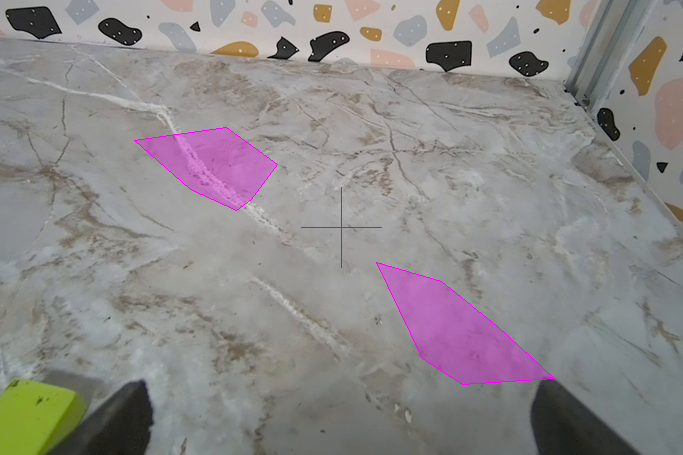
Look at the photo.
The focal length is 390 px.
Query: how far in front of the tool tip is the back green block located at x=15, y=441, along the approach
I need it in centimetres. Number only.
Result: 3
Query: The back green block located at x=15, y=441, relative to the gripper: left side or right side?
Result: left
